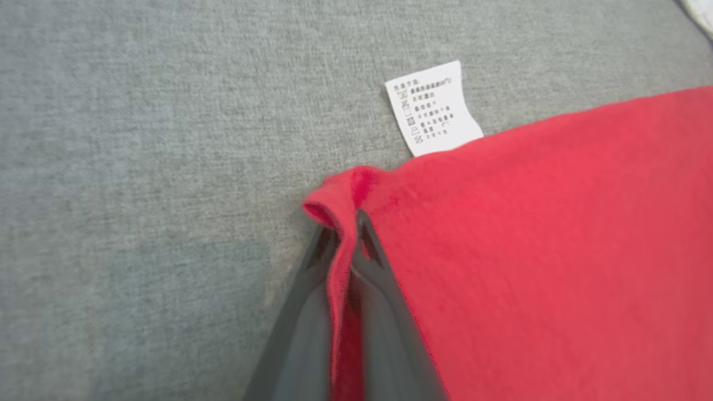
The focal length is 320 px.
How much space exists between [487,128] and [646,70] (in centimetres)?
10.4

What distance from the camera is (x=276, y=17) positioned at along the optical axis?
0.337ft

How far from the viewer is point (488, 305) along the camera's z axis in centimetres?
10.0

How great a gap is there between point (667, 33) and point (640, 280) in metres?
0.141

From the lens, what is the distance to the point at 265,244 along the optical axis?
0.285 ft

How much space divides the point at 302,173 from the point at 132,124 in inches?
1.90

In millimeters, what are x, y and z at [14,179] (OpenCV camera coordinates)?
(-86, -5, 72)

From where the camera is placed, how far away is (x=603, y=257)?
11.7 centimetres

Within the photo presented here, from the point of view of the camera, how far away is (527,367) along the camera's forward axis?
0.099m

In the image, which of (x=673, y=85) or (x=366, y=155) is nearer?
(x=366, y=155)

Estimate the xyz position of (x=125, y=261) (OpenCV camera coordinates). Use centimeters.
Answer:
(-5.8, 1.6, 7.6)

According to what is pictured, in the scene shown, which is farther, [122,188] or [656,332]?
[656,332]

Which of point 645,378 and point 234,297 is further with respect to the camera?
point 645,378

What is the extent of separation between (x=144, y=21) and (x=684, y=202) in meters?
0.211

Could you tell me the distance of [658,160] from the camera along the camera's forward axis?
136 mm

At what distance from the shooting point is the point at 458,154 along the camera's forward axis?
10.9cm

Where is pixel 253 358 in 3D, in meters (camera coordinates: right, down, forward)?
(-0.027, 0.041, 0.081)

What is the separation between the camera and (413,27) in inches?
4.65

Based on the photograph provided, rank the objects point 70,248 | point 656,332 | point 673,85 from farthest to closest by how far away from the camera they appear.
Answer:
point 673,85 > point 656,332 > point 70,248

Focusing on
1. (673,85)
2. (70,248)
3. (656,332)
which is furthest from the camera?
(673,85)

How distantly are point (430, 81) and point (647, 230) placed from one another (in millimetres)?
101

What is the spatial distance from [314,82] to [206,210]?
2.03 inches

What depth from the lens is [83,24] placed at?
3.32 inches
